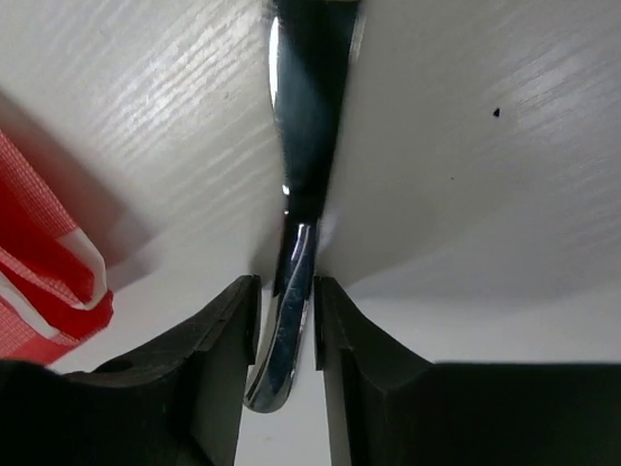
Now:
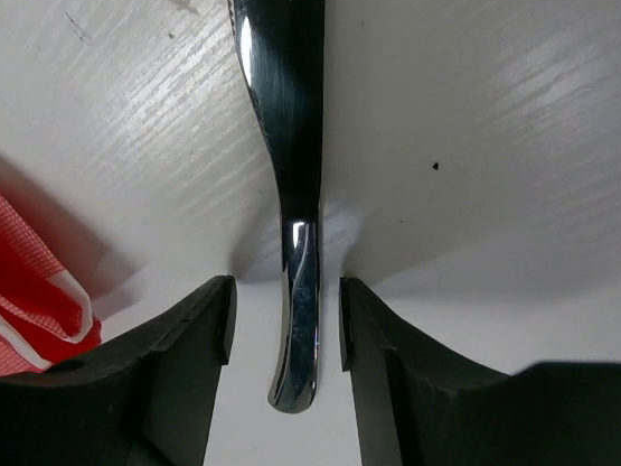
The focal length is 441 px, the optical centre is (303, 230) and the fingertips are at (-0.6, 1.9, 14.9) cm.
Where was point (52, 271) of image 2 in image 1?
[63, 230]
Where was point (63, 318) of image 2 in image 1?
[74, 283]
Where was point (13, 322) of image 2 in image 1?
[20, 284]
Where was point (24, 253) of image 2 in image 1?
[33, 209]
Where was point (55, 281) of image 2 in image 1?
[67, 242]
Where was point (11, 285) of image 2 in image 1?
[19, 243]
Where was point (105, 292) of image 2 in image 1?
[120, 259]
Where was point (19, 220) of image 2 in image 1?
[30, 170]
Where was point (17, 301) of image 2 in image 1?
[25, 261]
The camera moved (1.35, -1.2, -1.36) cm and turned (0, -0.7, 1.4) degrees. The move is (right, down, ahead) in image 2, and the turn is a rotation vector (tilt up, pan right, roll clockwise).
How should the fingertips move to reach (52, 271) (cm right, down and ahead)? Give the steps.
Same point in image 1: (63, 230)
Lens distortion: small
With the camera's turn undone = (63, 230) rotated by (0, 0.7, -1.4) degrees = (70, 236)
Disparity in y = 236 - 271 = -35 px
Pixels from centre = 236 - 230 = 6 px
Depth = (focal length · move down - pixels from centre · move ahead) / disparity = (441 · (-1.2) - 6 · (-1.36)) / (-35) = (-529.2 - (-8.16)) / (-35) = -521.04 / (-35) = 14.9 cm
Right of the camera = (x - centre x) · depth / focal length = (52 - 303) · 14.9 / 441 = -8.5 cm
Down from the camera = (y - centre y) · depth / focal length = (271 - 230) · 14.9 / 441 = 1.4 cm
Offset = (right, down, depth) - fingertips = (-8.5, 1.4, 14.9) - (-0.6, 1.9, 14.9) = (-7.9, -0.5, 0.0) cm
Between the fingers? no
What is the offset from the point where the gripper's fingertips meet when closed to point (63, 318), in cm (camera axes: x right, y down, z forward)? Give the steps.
Same point in image 1: (74, 283)
Lens distortion: small
With the camera's turn undone = (74, 283) rotated by (0, 0.7, -1.4) degrees = (82, 288)
Disparity in y = 288 - 318 = -30 px
Pixels from centre = 288 - 230 = 58 px
Depth = (focal length · move down - pixels from centre · move ahead) / disparity = (441 · (-1.2) - 58 · (-1.36)) / (-30) = (-529.2 - (-78.88)) / (-30) = -450.32 / (-30) = 15.0 cm
Right of the camera = (x - centre x) · depth / focal length = (63 - 303) · 15.0 / 441 = -8.2 cm
Down from the camera = (y - centre y) · depth / focal length = (318 - 230) · 15.0 / 441 = 3.0 cm
Offset = (right, down, depth) - fingertips = (-8.2, 3.0, 15.0) - (-0.6, 1.9, 14.9) = (-7.6, 1.1, 0.1) cm
Between the fingers? no
